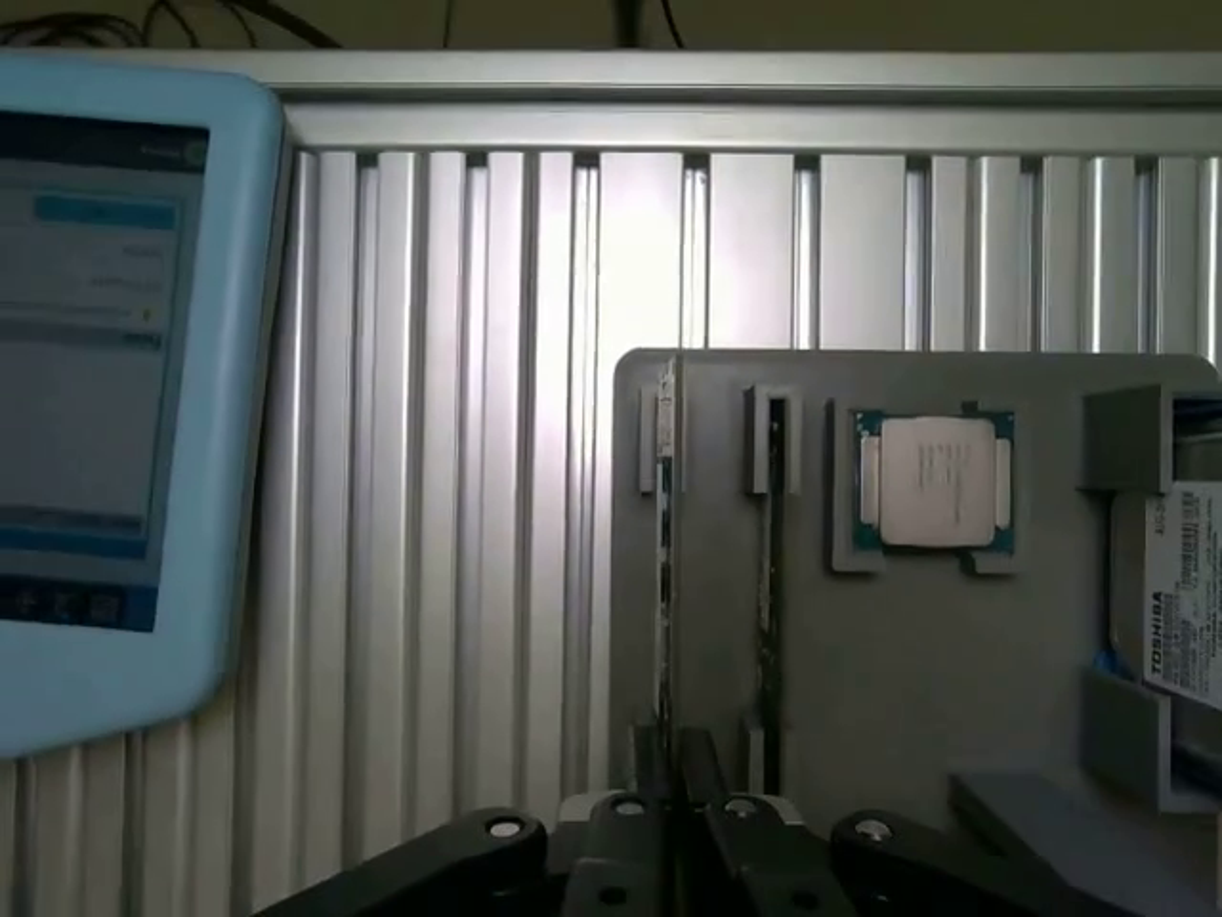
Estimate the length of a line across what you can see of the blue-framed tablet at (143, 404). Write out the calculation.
Real span ≈ 21.2 cm
Opposite edges: (143, 67), (143, 725)
Span in the image = 725 - 67 = 658 px
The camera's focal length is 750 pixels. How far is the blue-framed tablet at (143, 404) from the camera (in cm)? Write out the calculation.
Depth = focal length * real span / span in the image = 750 * 21.2 / 658 = 24.2 cm
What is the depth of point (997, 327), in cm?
26.5
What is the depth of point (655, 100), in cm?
27.6
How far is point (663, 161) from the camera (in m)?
0.271
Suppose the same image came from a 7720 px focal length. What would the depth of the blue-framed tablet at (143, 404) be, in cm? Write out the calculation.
Depth = focal length * real span / span in the image = 7720 * 21.2 / 658 = 248.7 cm
